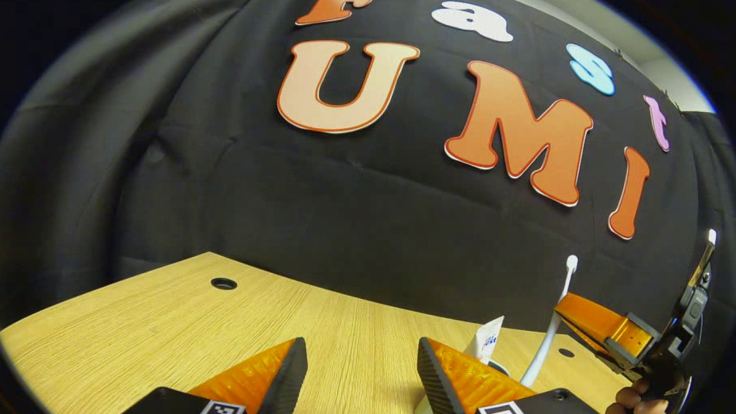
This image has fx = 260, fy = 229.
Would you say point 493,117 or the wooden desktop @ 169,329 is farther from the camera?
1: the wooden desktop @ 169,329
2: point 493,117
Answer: 2
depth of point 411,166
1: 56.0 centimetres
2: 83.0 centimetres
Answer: 1
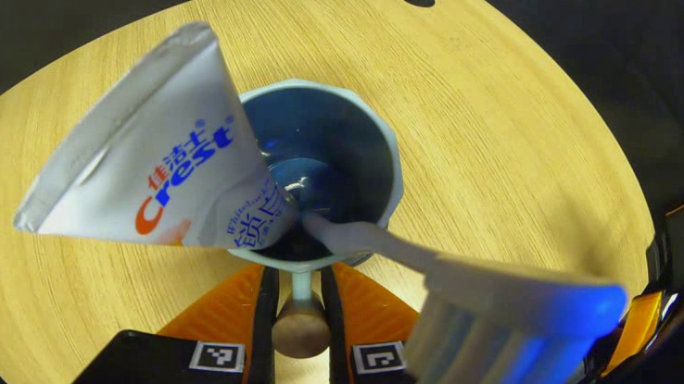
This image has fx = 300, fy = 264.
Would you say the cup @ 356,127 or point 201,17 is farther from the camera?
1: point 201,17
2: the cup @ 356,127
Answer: 1
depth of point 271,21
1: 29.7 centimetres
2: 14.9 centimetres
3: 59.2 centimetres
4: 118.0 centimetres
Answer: 1
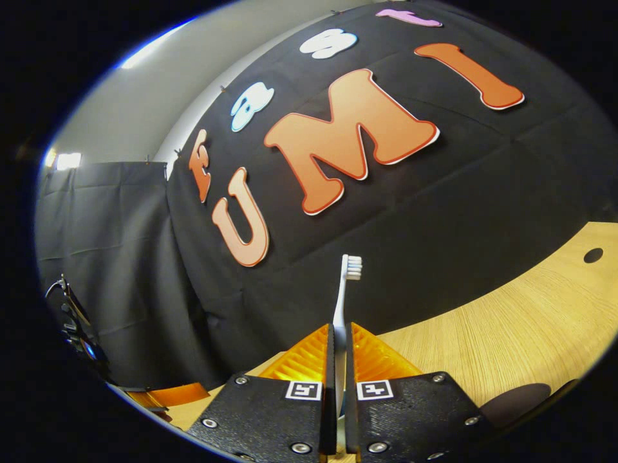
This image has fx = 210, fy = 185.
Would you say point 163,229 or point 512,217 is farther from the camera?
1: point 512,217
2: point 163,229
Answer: 2
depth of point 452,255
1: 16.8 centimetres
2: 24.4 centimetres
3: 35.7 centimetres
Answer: 3
